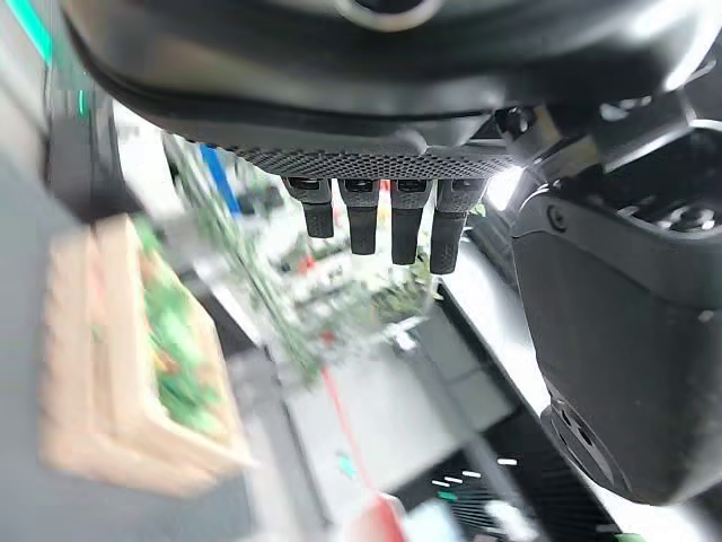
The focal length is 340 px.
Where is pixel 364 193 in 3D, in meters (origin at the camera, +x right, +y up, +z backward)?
(-0.005, 0.035, -0.136)

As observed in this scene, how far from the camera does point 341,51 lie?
4.6 centimetres

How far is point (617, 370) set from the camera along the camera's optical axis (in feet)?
0.242

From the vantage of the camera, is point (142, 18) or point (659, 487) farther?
point (659, 487)

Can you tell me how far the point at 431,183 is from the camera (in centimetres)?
13.1

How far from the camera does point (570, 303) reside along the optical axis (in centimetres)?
7.7

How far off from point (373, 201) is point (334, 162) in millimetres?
67

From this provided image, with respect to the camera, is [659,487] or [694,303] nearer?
[694,303]

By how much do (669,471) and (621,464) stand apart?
1.2cm

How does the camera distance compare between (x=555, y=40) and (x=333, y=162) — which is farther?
(x=333, y=162)

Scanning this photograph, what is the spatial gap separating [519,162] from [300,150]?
0.044 m

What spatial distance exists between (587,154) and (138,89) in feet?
0.241

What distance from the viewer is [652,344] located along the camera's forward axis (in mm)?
65

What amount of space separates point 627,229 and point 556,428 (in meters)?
0.074

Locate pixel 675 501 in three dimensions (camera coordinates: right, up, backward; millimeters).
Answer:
(72, -53, -83)

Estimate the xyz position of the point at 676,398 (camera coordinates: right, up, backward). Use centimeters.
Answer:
(5.7, -2.2, -6.6)

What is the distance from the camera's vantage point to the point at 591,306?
0.073 metres

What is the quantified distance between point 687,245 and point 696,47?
0.028 metres

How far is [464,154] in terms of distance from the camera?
0.075 m

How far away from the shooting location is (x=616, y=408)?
0.080 m

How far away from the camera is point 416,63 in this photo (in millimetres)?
47
